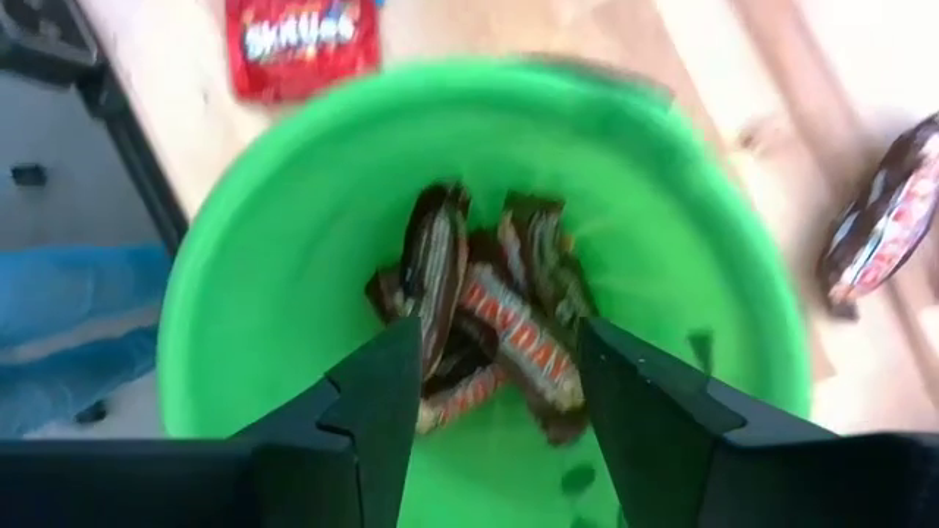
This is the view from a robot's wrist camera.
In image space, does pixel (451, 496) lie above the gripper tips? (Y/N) N.
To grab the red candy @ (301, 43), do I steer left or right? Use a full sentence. To center on the red candy @ (301, 43), the arm must translate left.
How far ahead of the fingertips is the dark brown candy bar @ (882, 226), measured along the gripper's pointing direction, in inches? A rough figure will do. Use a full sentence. The dark brown candy bar @ (882, 226) lies ahead of the gripper tips, along the gripper axis, by 4 in.
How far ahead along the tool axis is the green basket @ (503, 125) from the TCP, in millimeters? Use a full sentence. The gripper's remaining advance to be level with the green basket @ (503, 125) is 41 mm.
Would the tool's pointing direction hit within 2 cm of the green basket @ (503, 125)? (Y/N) N.
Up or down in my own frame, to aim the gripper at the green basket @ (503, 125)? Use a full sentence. For pointing at the green basket @ (503, 125), the required vertical shift in the tool frame is up.
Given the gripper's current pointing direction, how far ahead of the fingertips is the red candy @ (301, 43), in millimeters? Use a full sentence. Ignoring sideways offset, the red candy @ (301, 43) is ahead of the fingertips along the gripper's pointing direction by 176 mm.
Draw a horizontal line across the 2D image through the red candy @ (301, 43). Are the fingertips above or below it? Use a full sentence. In the 2D image, the fingertips are below the red candy @ (301, 43).
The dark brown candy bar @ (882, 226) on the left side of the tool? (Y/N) N.
